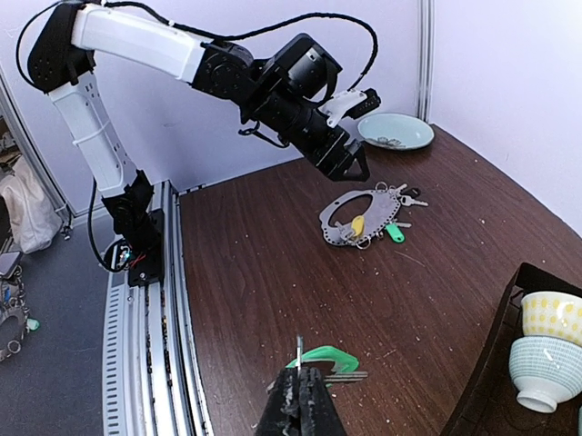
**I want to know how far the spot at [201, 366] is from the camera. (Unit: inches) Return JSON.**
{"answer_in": 14.5}

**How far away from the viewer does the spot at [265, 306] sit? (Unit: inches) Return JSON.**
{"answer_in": 17.0}

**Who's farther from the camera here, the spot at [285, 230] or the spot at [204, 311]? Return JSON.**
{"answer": "spot at [285, 230]"}

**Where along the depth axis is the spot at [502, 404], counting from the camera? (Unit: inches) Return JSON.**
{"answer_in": 10.2}

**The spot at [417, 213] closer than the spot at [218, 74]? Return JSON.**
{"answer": false}

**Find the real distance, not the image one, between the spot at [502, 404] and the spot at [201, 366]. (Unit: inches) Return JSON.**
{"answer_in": 15.2}

